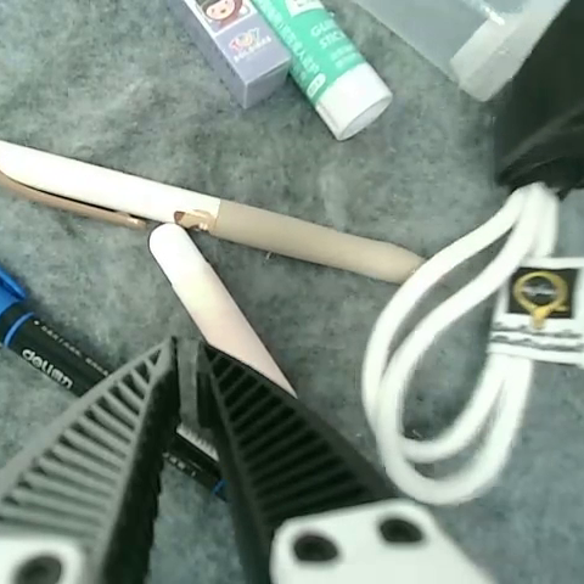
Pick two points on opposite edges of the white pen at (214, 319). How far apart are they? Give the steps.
True span ≈ 1.3 cm
Edge pixels: (200, 329), (236, 305)
Apparent span = √((236 - 200)² + (329 - 305)²) = 43 px
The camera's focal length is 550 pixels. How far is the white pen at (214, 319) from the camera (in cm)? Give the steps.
Distance from the camera = focal length × true span / apparent span = 550 × 1.3 / 43 = 16.6 cm
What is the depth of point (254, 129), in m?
0.182
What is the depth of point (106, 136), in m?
0.178
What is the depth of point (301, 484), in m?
0.085
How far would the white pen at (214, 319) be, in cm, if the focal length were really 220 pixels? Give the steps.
Distance from the camera = focal length × true span / apparent span = 220 × 1.3 / 43 = 6.7 cm
